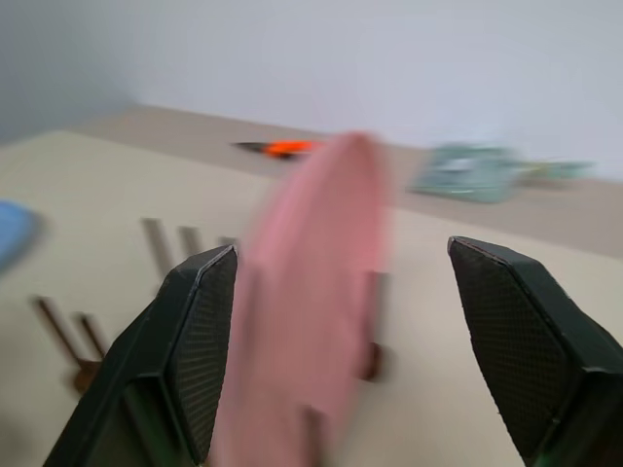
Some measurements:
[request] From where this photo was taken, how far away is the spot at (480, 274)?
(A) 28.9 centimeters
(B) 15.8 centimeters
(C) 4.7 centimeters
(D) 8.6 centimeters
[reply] D
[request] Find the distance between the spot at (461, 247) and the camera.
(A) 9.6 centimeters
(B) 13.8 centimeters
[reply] A
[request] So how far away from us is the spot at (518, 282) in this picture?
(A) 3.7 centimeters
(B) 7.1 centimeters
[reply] B
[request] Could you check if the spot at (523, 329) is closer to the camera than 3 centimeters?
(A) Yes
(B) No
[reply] B
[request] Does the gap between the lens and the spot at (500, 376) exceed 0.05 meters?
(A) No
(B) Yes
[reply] B
